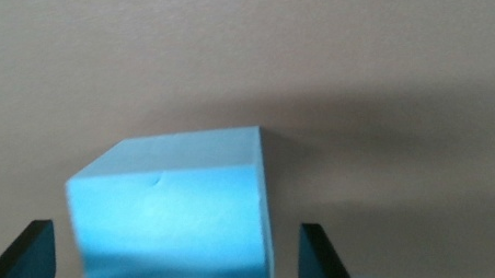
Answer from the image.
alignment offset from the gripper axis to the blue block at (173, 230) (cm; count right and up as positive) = (0, 2)
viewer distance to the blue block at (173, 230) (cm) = 13
